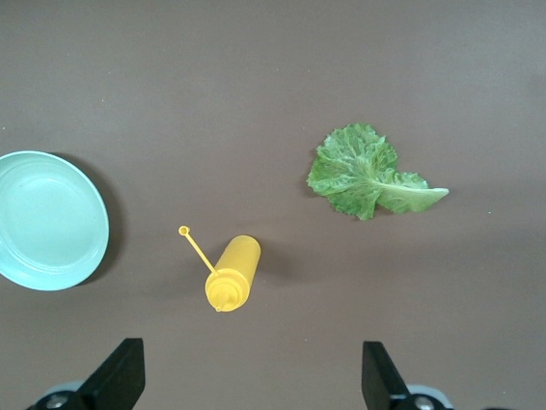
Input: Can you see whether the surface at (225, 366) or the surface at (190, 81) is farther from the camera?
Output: the surface at (225, 366)
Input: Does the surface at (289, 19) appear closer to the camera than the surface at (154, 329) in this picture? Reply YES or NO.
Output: YES
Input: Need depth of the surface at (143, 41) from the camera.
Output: about 492 millimeters
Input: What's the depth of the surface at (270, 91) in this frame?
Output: about 492 millimeters
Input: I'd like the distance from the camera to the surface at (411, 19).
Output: about 465 millimeters
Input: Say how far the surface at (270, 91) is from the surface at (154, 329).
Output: about 390 millimeters
